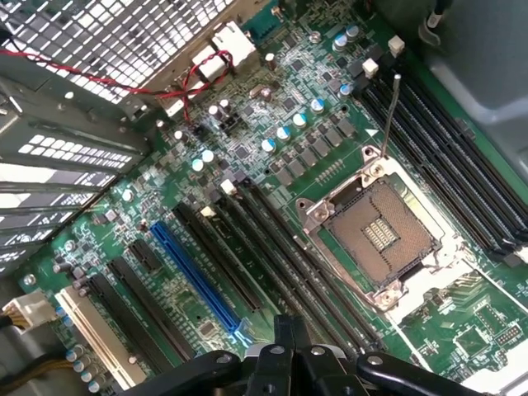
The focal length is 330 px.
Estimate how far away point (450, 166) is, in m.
0.209
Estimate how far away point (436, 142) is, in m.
0.209
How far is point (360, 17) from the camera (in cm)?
21.6
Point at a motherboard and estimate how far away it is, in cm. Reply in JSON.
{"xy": [272, 165], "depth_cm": 22.3}
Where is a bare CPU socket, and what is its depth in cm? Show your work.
Position in the image: (382, 233)
Edges: (352, 199), (409, 269)
Size in the image = √((409 - 352)² + (269 - 199)²) = 90 px
Physical size ≈ 5.9 cm
Depth = focal length · physical size / size in the image = 330 · 5.9 / 90 = 21.6 cm
